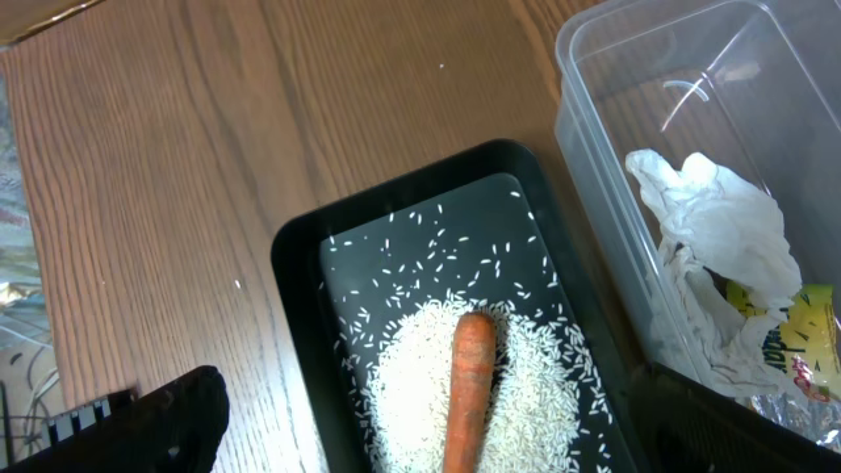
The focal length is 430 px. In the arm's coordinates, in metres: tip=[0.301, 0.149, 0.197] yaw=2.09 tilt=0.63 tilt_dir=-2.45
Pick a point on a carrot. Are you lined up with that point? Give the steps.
Carrot: pixel (467, 396)
Going straight down, the gripper lands at: (456, 337)
Offset right in the picture ≈ 0.006 m
Offset up in the picture ≈ -0.036 m
Picture right, in the arm's axes = (cos(yaw), sin(yaw)) = (cos(2.09), sin(2.09)) = (-0.496, 0.868)
Picture up, in the arm's axes = (-sin(yaw), cos(yaw)) = (-0.868, -0.496)
Move = offset right × picture right + offset up × picture up = 0.006 × (-0.496, 0.868) + (-0.036) × (-0.868, -0.496) = (0.028, 0.023) m
Target = tip + move = (0.301, 0.149) + (0.028, 0.023) = (0.329, 0.172) m
Distance to move = √(0.028² + 0.023²) = 0.036 m
Lined up (within 0.02 m)? 0.036 ≥ 0.02, so no
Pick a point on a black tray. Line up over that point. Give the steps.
Black tray: pixel (296, 250)
Going straight down, the gripper lands at: (456, 337)
Offset right in the picture ≈ -0.115 m
Offset up in the picture ≈ 0.057 m
Picture right, in the arm's axes = (cos(yaw), sin(yaw)) = (cos(2.09), sin(2.09)) = (-0.496, 0.868)
Picture up, in the arm's axes = (-sin(yaw), cos(yaw)) = (-0.868, -0.496)
Move = offset right × picture right + offset up × picture up = -0.115 × (-0.496, 0.868) + 0.057 × (-0.868, -0.496) = (0.008, -0.128) m
Target = tip + move = (0.301, 0.149) + (0.008, -0.128) = (0.309, 0.021) m
Distance to move = √(0.008² + (-0.128)²) = 0.128 m
Already lined up (within 0.02 m)? 0.128 ≥ 0.02, so no
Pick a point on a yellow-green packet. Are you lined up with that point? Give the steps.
Yellow-green packet: pixel (802, 330)
Going straight down, the gripper lands at: (456, 337)
Offset right in the picture ≈ 0.208 m
Offset up in the picture ≈ 0.007 m
Picture right, in the arm's axes = (cos(yaw), sin(yaw)) = (cos(2.09), sin(2.09)) = (-0.496, 0.868)
Picture up, in the arm's axes = (-sin(yaw), cos(yaw)) = (-0.868, -0.496)
Move = offset right × picture right + offset up × picture up = 0.208 × (-0.496, 0.868) + 0.007 × (-0.868, -0.496) = (-0.109, 0.177) m
Target = tip + move = (0.301, 0.149) + (-0.109, 0.177) = (0.192, 0.326) m
Distance to move = √((-0.109)² + 0.177²) = 0.208 m
Lined up (within 0.02 m)? 0.208 ≥ 0.02, so no
